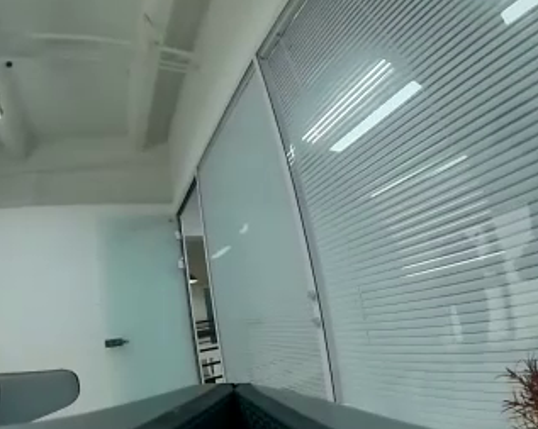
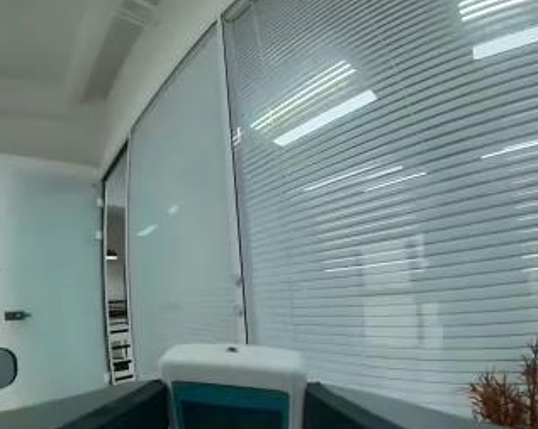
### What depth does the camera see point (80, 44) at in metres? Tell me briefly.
Looks like 1.89 m.

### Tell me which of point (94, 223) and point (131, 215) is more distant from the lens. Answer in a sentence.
I think point (94, 223).

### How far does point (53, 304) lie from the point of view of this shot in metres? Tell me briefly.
1.74 m, roughly.

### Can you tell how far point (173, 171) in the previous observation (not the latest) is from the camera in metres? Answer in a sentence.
Its depth is about 2.94 m.

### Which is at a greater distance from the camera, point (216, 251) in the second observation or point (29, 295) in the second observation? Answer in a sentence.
The farther one is point (29, 295) in the second observation.

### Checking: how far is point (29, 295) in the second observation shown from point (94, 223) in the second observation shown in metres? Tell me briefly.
Around 0.94 m, point to point.

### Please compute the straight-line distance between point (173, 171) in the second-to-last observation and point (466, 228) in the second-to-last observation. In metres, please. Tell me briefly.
2.95 m or so.

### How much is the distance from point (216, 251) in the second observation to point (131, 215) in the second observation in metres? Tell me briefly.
Estimated: 0.99 m.

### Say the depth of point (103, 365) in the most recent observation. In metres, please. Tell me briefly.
Roughly 1.89 m.

